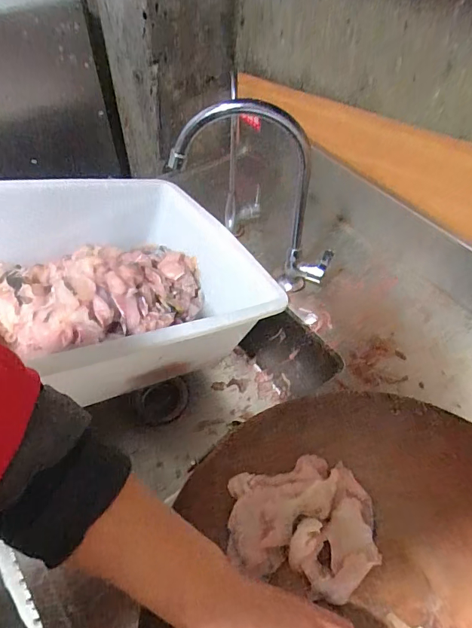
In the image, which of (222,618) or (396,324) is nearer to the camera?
(222,618)

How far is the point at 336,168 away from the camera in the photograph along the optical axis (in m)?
0.780

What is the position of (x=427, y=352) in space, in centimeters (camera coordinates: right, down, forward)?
(27.9, 5.6, 64.0)

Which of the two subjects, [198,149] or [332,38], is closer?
[332,38]

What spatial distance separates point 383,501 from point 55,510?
301 mm

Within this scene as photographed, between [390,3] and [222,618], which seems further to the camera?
[390,3]

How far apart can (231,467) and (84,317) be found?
11.84 inches

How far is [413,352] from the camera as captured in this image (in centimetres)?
63.8

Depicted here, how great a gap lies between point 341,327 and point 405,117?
0.394m

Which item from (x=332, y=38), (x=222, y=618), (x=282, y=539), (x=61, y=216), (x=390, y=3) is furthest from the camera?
(x=61, y=216)

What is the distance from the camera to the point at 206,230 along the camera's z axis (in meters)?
0.851

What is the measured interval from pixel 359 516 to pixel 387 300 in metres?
0.384

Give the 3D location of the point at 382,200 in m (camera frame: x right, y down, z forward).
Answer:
(0.251, -0.194, 0.750)

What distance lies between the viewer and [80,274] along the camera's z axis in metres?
0.662

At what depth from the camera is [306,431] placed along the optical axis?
1.531 ft

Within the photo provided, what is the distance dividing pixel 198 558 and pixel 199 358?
0.371 m

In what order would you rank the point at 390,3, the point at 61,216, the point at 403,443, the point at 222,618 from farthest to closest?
the point at 61,216 → the point at 390,3 → the point at 403,443 → the point at 222,618

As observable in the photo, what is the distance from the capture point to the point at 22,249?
778 millimetres

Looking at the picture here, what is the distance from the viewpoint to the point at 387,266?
741mm

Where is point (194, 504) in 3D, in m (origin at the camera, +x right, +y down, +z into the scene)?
(-0.040, 0.183, 0.419)

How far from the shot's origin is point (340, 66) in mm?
712

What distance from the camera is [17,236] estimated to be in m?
0.759

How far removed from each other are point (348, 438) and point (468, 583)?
15.6 centimetres
